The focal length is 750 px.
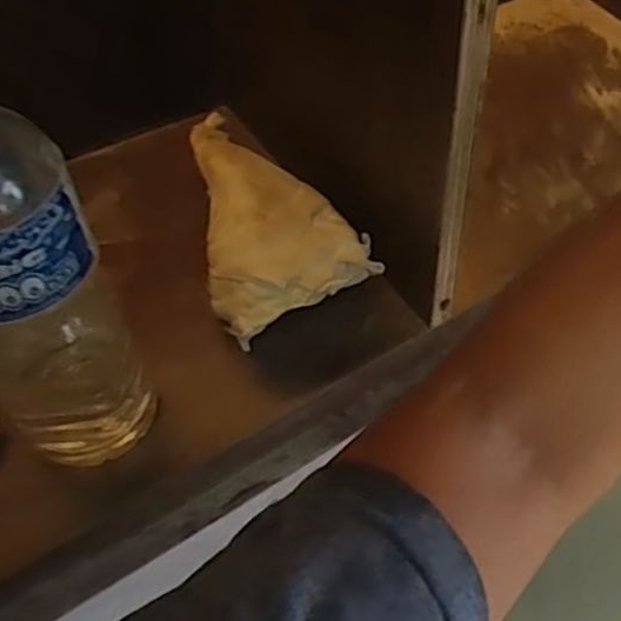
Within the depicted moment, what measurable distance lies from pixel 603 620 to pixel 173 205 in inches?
29.16

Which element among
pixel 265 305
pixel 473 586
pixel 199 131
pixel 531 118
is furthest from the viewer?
pixel 531 118

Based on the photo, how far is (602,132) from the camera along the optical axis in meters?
0.53

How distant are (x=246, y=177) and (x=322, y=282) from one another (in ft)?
0.29

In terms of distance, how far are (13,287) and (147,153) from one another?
255 mm

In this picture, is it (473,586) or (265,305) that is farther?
(265,305)

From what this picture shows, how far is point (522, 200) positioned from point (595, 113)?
0.399 ft

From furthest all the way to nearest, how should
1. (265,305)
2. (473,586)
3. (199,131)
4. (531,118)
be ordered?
(531,118) → (199,131) → (265,305) → (473,586)

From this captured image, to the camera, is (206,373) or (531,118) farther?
(531,118)

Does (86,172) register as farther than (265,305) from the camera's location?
Yes

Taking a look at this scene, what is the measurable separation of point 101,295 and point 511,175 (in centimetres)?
27.1

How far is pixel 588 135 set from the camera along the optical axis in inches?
20.83

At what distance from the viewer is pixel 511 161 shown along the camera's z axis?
507 mm

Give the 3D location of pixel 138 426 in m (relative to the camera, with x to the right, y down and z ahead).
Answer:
(-0.081, 0.057, 0.394)

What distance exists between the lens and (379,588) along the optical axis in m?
0.22

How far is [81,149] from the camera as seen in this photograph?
50.1cm

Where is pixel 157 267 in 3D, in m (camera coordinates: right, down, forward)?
(-0.091, -0.027, 0.492)

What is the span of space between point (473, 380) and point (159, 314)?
243 mm

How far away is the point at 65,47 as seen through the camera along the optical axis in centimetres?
42.4

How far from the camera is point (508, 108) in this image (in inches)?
21.36

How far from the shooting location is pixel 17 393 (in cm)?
37.8

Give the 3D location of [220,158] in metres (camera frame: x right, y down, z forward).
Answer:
(-0.048, -0.089, 0.449)

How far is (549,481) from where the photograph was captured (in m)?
0.27
